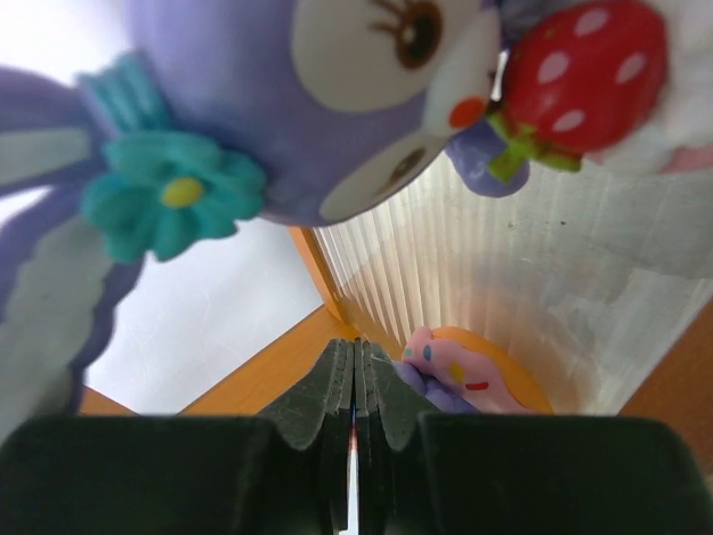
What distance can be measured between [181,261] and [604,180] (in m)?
0.381

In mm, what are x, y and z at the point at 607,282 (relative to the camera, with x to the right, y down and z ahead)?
(51, 3, 91)

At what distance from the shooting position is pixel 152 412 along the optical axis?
404 mm

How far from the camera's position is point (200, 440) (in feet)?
0.106

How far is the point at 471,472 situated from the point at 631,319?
0.079 metres

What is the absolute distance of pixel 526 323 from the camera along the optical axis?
13.0cm

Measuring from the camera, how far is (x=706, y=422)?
0.093 m

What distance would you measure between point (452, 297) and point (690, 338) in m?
0.088

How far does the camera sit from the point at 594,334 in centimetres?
10.6

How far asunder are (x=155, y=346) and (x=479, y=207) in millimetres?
366

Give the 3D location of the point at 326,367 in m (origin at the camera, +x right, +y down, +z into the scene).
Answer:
(-0.007, 0.023, 0.104)

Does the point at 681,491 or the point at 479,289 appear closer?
the point at 681,491

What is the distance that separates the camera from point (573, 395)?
13.2cm

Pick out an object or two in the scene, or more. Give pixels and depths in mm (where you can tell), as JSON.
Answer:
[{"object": "pink-frosted toy", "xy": [462, 375], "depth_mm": 139}, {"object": "purple bunny", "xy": [280, 95]}]

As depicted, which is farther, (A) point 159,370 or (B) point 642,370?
(A) point 159,370

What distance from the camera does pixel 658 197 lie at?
0.226ft

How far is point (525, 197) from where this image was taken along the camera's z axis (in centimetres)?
9.6

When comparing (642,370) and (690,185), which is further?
(642,370)
